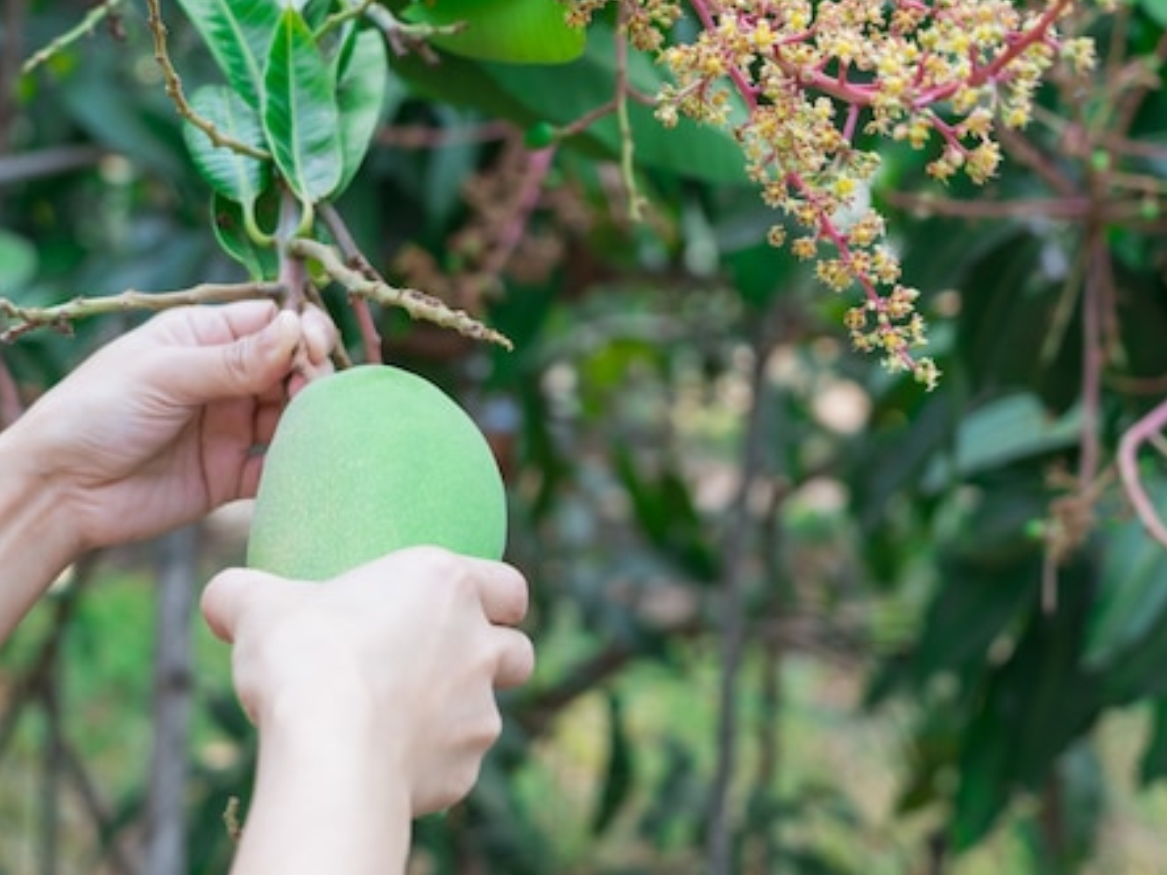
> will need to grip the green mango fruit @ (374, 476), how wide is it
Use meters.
0.081 meters
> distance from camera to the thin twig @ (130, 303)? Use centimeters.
94.8 centimeters
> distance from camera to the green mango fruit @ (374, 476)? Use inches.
36.6 inches
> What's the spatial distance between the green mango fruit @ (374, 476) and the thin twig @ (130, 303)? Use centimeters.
10.4 centimeters
